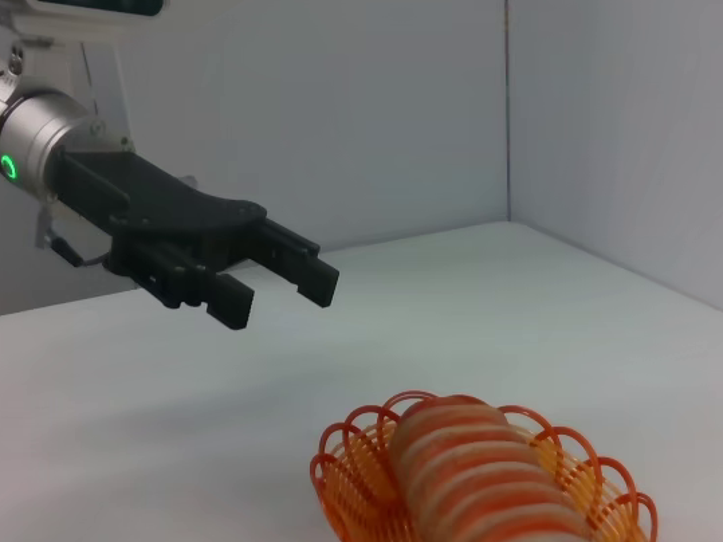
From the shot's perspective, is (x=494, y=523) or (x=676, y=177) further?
(x=676, y=177)

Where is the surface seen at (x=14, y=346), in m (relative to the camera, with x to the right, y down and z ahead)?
(-0.276, 0.060, 0.655)

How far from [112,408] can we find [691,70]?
46.3 centimetres

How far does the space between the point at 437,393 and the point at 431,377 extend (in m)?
0.025

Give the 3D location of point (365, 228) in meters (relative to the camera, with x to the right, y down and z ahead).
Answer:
(0.004, -0.044, 0.836)

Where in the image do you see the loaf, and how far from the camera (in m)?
(501,517), 0.301 m

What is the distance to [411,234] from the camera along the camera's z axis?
85.3cm

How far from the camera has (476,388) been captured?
1.686 ft

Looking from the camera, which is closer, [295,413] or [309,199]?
[295,413]

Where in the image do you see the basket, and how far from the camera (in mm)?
(340,486), 357 mm

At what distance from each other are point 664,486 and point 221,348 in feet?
1.101

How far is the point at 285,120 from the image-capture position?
77.6cm

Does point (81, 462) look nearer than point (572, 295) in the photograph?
Yes

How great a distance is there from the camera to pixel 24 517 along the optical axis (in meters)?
0.428

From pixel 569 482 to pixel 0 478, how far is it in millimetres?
318

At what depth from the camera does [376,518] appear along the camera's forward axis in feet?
1.184

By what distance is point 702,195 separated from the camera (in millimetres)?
597

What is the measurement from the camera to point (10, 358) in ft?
2.071

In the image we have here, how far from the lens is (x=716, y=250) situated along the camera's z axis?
1.947 feet
